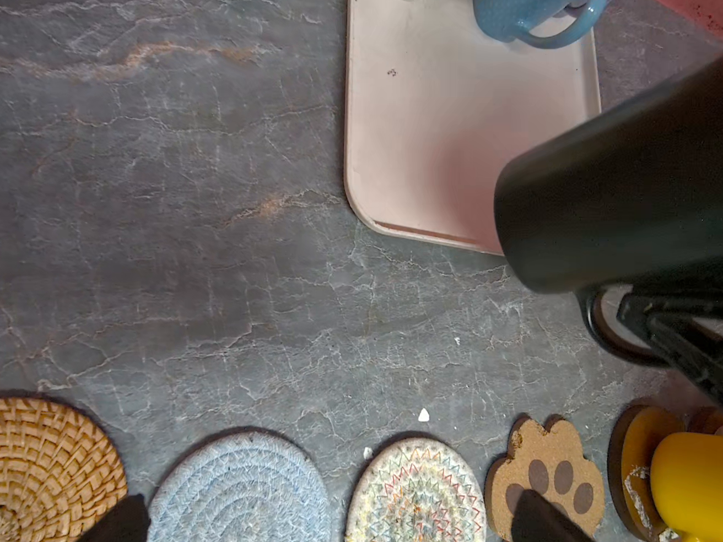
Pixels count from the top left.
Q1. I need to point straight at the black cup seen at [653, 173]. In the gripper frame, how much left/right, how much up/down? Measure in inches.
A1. Right 5.4 inches; up 2.5 inches.

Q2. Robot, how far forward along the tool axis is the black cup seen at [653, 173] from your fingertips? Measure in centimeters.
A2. 9.8 centimeters.

